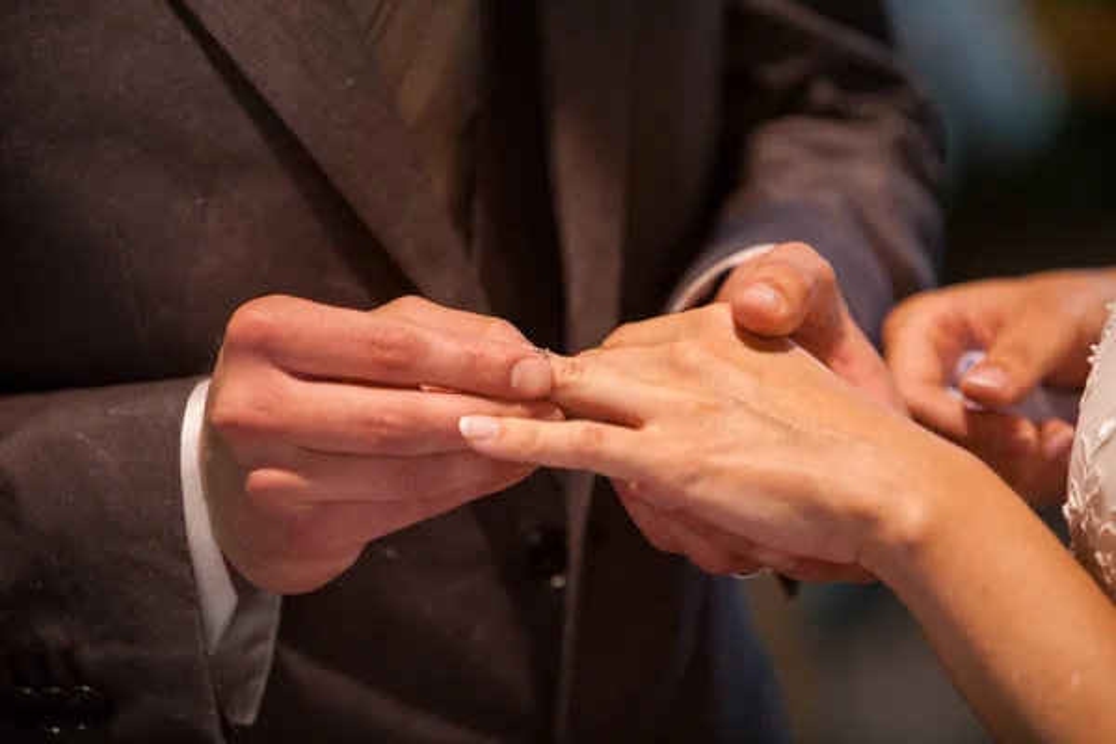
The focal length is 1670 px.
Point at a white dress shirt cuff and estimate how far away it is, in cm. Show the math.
Location: (224, 592)
Edges: (190, 395), (253, 718)
Span in pixels = √((253 − 190)² + (718 − 395)²) = 329 px
Physical span ≈ 11.0 cm
Depth = focal length × physical span ÷ span in pixels = 1670 × 11.0 ÷ 329 = 55.8 cm
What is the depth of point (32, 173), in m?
0.519
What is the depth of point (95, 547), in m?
0.513
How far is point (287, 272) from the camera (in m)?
0.549
